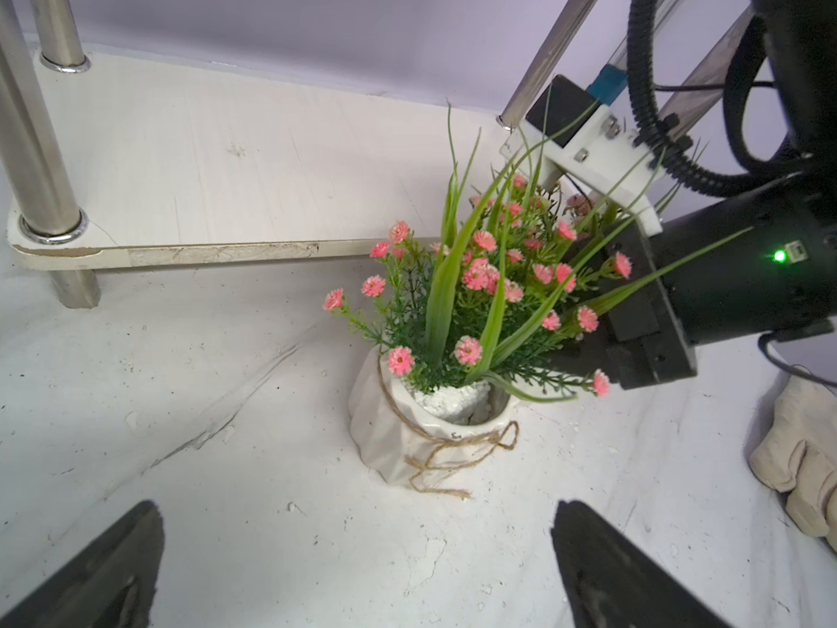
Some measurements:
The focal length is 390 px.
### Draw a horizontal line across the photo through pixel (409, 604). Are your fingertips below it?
No

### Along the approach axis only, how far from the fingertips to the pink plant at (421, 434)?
4.2 inches

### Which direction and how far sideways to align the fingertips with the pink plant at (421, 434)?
Right by 1.3 inches

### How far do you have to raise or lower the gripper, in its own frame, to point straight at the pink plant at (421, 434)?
Down by 3.1 inches

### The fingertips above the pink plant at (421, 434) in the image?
No

